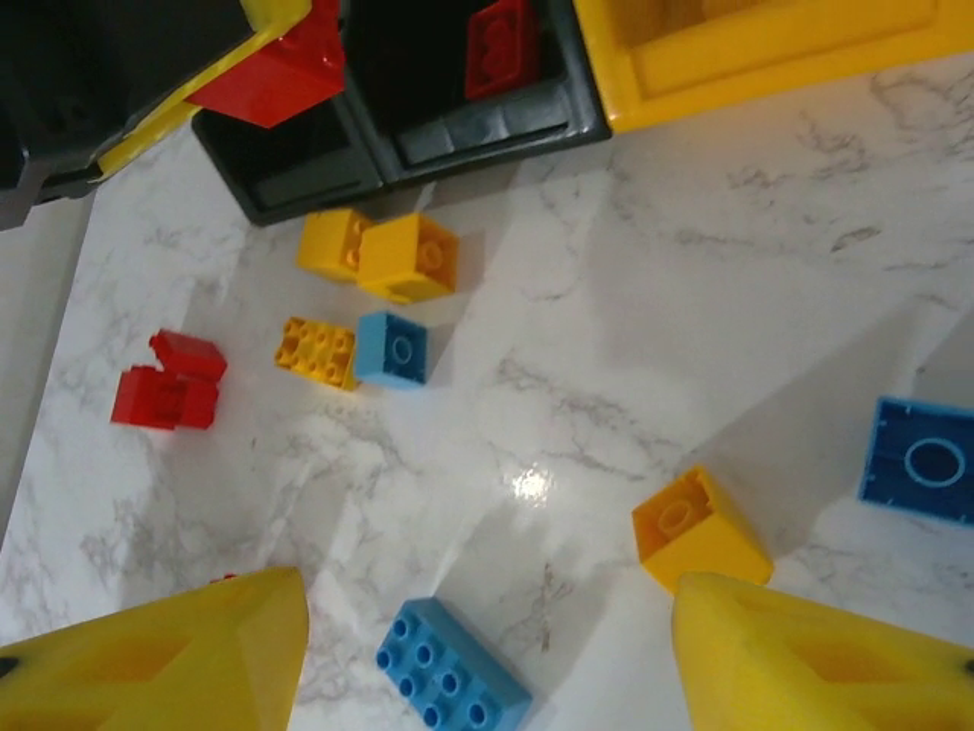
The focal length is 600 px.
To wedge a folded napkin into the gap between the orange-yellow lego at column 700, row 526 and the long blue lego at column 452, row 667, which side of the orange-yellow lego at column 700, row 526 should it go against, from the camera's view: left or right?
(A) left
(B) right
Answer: (A) left
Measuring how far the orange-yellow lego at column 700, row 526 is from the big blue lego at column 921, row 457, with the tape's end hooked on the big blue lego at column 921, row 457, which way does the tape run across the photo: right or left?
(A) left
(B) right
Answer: (A) left
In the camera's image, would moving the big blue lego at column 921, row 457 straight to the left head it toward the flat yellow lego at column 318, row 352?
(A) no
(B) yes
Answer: (B) yes
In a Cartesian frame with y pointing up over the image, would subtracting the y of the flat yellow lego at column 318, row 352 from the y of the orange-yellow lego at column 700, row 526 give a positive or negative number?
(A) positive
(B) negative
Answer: (B) negative
